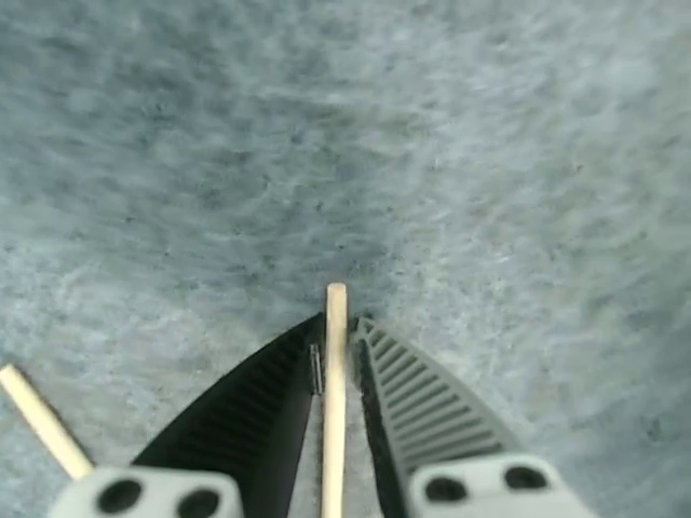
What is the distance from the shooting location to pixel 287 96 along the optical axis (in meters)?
0.09

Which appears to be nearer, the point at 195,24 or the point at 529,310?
the point at 195,24

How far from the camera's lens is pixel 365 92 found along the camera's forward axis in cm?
9.3

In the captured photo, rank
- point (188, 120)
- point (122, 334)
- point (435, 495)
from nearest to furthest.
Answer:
1. point (435, 495)
2. point (188, 120)
3. point (122, 334)

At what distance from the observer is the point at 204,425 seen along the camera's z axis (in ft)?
0.30

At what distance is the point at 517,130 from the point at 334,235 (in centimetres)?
4.3

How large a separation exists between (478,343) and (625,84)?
0.206 ft

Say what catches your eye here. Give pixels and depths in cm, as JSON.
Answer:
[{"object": "pale wooden chopstick", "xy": [334, 431], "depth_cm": 13.0}]

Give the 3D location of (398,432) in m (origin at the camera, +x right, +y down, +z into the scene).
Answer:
(0.010, 0.031, 0.088)

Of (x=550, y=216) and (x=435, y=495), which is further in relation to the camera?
(x=550, y=216)

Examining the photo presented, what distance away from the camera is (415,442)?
0.09 metres

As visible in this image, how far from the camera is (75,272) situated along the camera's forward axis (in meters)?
0.11

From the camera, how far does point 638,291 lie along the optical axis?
0.11m

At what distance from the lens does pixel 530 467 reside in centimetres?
7.6

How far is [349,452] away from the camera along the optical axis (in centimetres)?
13.6

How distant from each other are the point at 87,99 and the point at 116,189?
0.71 inches

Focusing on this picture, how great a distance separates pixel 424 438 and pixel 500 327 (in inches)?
1.61

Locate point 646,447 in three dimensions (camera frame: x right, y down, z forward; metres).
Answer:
(0.082, 0.051, 0.132)
